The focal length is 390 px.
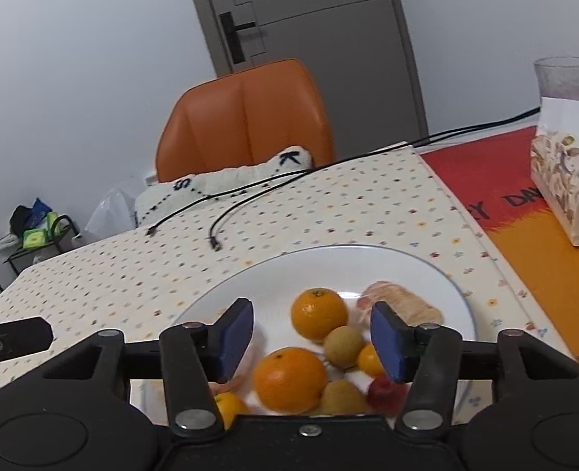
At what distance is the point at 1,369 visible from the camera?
0.343 m

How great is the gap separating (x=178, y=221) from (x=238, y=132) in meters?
0.436

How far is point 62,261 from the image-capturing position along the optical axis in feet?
1.872

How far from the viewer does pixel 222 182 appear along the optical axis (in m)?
0.855

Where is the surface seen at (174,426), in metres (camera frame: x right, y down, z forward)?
(-0.019, 0.031, 0.056)

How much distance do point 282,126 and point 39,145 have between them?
1514mm

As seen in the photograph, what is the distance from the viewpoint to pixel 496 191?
0.376 meters

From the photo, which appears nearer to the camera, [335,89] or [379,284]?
[379,284]

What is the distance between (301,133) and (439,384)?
2.577 feet

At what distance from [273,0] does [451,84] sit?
0.826 m

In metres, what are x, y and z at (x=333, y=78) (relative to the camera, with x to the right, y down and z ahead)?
(0.192, -0.700, 1.620)

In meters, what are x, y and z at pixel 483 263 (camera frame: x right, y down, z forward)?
(0.152, 0.023, 0.278)

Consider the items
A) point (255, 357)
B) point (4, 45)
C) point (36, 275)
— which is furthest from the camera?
point (4, 45)

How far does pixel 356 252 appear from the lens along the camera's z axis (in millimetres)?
289

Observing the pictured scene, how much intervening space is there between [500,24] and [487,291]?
0.950m

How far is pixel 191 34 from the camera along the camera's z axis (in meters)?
1.497

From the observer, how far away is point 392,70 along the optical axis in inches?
63.41

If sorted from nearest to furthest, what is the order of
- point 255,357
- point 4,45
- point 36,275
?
point 255,357 < point 36,275 < point 4,45

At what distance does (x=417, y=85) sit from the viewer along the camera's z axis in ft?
5.355

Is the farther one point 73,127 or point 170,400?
point 73,127

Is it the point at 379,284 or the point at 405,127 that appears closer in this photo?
the point at 379,284

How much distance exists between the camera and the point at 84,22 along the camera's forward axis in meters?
1.410

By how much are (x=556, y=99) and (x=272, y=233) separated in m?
0.343
